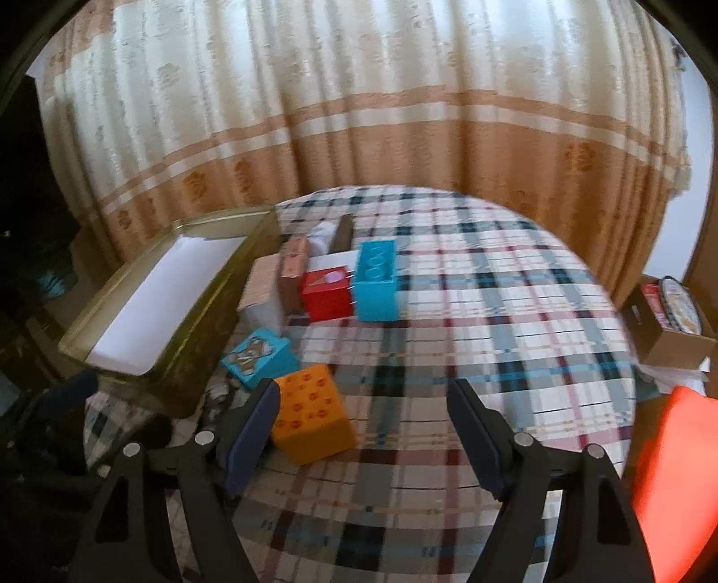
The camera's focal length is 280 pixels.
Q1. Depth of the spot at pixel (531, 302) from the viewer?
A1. Around 20.2cm.

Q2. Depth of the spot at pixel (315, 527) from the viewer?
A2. Around 10.5cm.

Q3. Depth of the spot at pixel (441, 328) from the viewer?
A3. Around 20.4cm.

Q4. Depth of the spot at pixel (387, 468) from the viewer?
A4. Around 13.0cm.

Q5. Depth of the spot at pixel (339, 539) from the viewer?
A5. Around 9.9cm.

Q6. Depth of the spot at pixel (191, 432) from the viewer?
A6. Around 15.6cm.

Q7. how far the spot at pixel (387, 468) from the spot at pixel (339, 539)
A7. Around 4.8cm.

